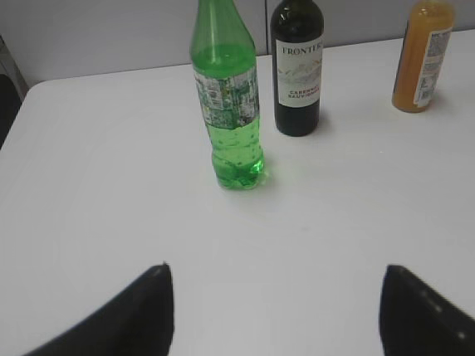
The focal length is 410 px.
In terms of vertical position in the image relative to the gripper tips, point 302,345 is further down.
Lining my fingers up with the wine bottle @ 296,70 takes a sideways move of 2.8 centimetres right.
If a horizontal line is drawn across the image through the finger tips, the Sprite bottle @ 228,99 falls above it.
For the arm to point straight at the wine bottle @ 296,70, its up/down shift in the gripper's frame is 3.4 centimetres up.
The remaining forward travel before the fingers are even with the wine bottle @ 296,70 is 39.2 centimetres.
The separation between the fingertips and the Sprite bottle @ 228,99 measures 29.9 centimetres.
